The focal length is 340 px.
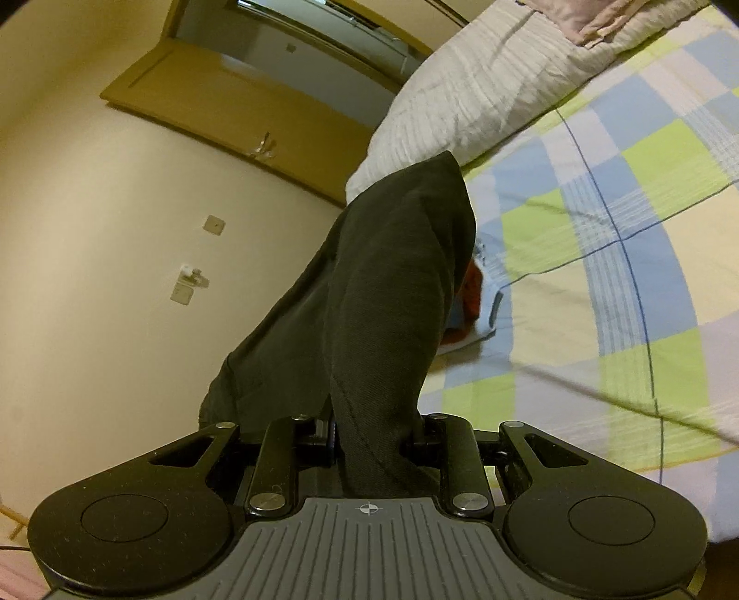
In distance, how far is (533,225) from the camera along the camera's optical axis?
1.755 feet

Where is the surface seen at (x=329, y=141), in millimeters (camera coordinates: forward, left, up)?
(1921, 244, 1103)

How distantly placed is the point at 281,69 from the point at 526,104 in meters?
2.63

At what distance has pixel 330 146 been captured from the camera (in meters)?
1.91

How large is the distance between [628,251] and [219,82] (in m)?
2.33

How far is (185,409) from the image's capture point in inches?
47.31

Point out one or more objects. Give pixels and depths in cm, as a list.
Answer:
- smoother panel (393, 296): 11.6 cm

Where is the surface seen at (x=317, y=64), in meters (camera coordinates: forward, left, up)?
(2.295, 0.432, 2.151)

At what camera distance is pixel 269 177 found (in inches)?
67.43

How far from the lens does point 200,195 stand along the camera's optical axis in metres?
1.47

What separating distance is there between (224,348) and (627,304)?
1378 mm

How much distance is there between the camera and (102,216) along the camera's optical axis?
46.53 inches

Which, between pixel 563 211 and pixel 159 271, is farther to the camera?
pixel 159 271

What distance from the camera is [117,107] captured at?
1.29 meters

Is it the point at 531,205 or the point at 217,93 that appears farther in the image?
the point at 217,93

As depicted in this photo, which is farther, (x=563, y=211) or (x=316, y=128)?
(x=316, y=128)

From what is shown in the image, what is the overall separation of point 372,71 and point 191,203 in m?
2.09

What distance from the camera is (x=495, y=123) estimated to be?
639mm
